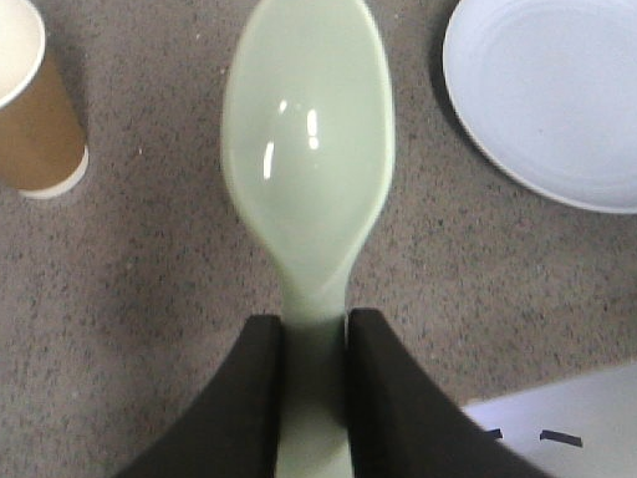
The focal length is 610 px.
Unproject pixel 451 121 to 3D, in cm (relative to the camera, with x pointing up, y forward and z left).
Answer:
(9.0, 46.8, -10.1)

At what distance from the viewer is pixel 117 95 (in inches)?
18.37

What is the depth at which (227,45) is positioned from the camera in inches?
19.11

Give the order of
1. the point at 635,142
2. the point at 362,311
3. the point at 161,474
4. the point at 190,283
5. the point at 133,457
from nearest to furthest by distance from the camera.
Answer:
the point at 161,474 < the point at 362,311 < the point at 133,457 < the point at 190,283 < the point at 635,142

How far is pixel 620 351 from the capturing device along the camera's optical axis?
0.412m

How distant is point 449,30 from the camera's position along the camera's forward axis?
463 millimetres

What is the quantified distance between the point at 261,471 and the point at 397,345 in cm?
3.5

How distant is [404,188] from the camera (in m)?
0.447

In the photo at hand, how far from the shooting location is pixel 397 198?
44.3 cm

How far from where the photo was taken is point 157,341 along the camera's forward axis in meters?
0.400

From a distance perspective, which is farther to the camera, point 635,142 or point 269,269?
point 635,142

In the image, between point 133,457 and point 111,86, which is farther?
point 111,86

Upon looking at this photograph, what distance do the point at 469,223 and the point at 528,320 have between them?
7.5 centimetres

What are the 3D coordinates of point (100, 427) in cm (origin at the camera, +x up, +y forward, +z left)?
(-11.3, 38.0, 13.1)

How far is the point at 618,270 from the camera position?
1.417 feet

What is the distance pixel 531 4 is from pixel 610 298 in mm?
241

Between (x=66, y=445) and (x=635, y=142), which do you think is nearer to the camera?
(x=66, y=445)

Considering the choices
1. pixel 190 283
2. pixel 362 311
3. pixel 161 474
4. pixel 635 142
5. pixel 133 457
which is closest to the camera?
pixel 161 474

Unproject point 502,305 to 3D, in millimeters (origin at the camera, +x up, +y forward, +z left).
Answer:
(-44, 419, -122)

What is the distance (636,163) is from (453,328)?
18.8 centimetres

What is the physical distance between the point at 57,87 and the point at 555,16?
0.381 metres

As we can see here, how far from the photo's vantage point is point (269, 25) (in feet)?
0.431

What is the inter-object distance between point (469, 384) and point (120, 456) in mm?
217
